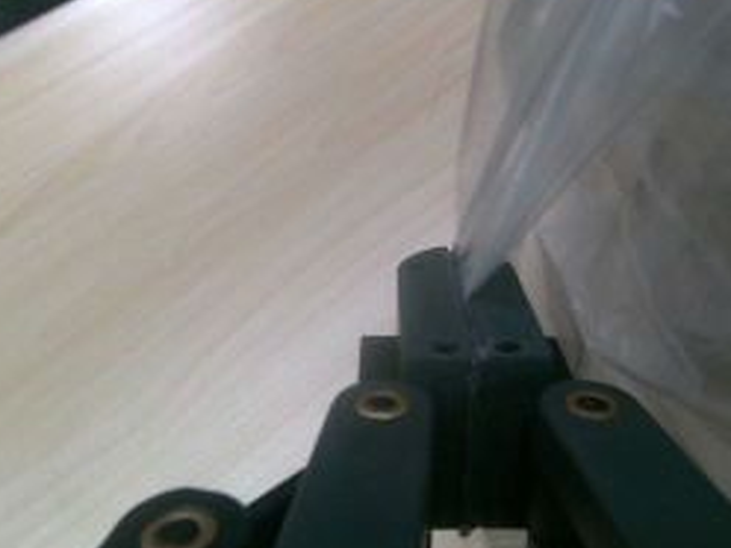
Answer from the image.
1. Do you think point (705, 534) or point (384, 363) is closer to the camera?
The nearer one is point (705, 534).
2. From the camera, how far is point (240, 222)? Roughly is fine.
Looks like 33 centimetres.
3. I need to know: is point (172, 42) nearer the camera than point (455, 481) is?
nope
